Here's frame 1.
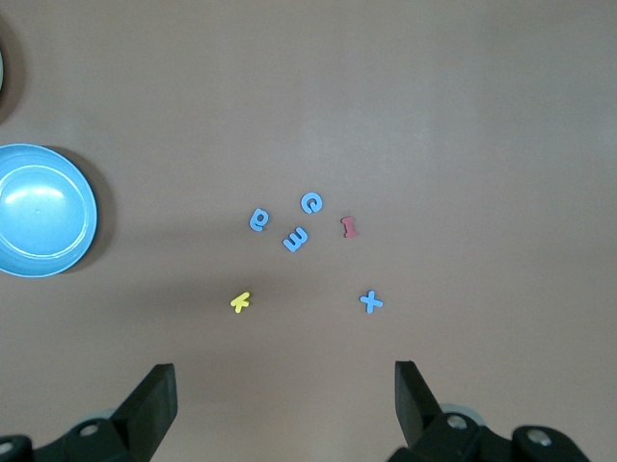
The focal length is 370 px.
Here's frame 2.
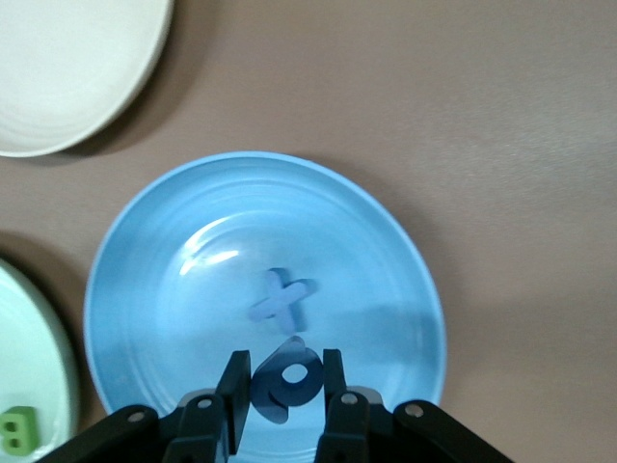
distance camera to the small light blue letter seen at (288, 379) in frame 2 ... 15.2cm
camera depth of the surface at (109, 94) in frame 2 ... 22.1cm
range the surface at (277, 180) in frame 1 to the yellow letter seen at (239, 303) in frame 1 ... 20.2cm
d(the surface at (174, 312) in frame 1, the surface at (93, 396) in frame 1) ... 19.9cm
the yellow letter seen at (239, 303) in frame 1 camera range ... 58.7cm
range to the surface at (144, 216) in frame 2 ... 20.7cm
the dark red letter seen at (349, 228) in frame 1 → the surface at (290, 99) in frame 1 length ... 21.5cm
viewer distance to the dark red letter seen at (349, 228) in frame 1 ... 58.2cm
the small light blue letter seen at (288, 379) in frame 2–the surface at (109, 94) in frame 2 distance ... 19.3cm
